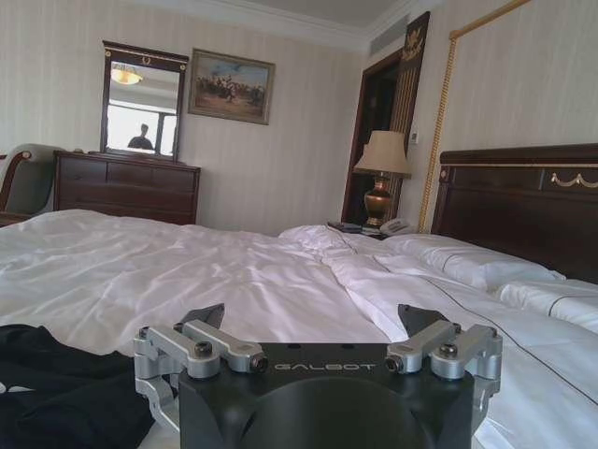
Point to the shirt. [56, 394]
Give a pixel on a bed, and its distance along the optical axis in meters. [234, 271], 1.12 meters
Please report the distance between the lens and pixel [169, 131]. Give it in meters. 3.48
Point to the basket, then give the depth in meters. Not visible
